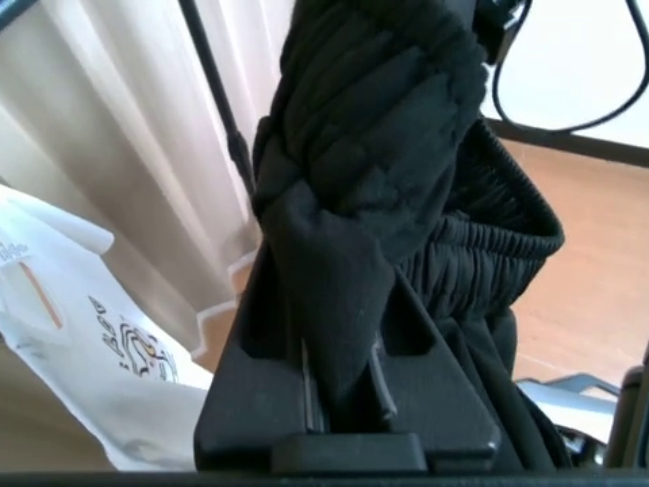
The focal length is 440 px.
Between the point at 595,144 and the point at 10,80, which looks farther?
the point at 595,144

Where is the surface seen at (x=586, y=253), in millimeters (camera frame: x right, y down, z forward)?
(841, 32, 1492)

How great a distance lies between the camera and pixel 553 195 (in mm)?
1614

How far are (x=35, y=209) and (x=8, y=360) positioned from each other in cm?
36.4

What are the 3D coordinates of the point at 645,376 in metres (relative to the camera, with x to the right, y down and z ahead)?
(0.317, 0.132, 0.462)

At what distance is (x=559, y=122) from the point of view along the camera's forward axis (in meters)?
1.631

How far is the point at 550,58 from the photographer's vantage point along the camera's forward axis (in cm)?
143.8

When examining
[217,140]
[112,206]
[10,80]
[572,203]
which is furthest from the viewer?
[572,203]

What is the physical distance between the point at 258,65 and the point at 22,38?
720 millimetres

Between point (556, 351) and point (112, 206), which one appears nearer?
point (112, 206)

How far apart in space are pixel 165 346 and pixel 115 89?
1.530 ft

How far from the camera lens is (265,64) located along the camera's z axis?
4.113ft

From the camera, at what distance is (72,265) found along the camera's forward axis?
0.586 m

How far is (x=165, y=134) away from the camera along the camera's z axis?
983 mm

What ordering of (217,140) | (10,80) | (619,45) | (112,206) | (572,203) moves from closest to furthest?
(10,80) → (112,206) → (217,140) → (619,45) → (572,203)

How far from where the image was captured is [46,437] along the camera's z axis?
2.952ft

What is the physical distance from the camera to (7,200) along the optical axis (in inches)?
19.74

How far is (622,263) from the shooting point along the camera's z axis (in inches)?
57.57

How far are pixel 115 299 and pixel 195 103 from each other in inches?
20.28

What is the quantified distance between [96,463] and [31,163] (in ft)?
2.745

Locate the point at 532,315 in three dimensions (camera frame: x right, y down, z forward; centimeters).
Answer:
(63.0, 22.0, 140.0)

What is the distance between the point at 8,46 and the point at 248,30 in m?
0.646

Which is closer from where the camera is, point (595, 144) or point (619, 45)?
point (619, 45)
